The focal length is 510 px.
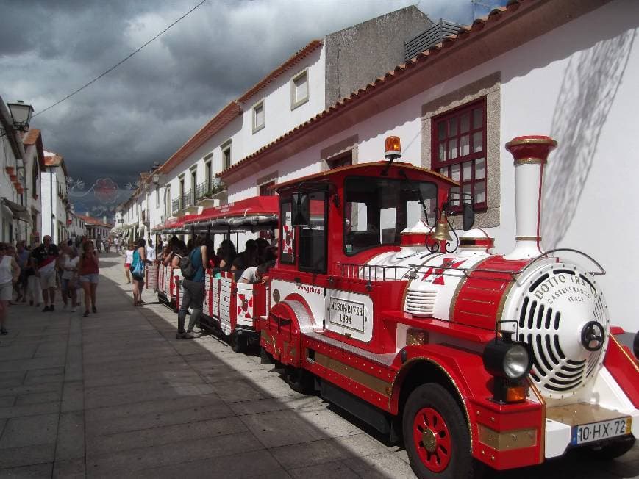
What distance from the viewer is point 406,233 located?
4.46 m

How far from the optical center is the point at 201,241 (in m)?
8.92

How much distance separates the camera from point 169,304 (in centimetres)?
1190

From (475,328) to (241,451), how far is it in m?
1.96

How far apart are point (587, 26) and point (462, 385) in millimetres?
4545

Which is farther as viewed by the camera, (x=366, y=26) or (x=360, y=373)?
(x=366, y=26)

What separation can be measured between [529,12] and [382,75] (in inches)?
266

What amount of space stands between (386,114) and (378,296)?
5382 millimetres

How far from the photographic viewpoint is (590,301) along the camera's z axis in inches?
123

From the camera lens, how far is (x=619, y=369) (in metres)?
3.30

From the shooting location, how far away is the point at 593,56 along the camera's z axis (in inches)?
211

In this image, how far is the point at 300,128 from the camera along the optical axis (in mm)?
10742

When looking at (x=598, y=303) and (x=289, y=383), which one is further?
(x=289, y=383)

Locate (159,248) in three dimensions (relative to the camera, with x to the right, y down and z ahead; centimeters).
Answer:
(-708, 41, 2255)

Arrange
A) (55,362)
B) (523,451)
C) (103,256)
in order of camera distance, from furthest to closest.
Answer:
(103,256)
(55,362)
(523,451)

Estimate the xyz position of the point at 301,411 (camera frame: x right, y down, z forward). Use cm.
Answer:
(-16, 160, 471)

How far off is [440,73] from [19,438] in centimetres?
659

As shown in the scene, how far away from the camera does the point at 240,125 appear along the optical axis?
17.4 m

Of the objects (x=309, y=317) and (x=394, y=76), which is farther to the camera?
(x=394, y=76)

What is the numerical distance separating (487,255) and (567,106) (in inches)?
111

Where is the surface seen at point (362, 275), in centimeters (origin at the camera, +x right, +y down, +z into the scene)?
(37, 31, 436)

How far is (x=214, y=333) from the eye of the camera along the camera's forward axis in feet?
28.3

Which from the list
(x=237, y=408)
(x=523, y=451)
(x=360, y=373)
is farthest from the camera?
(x=237, y=408)
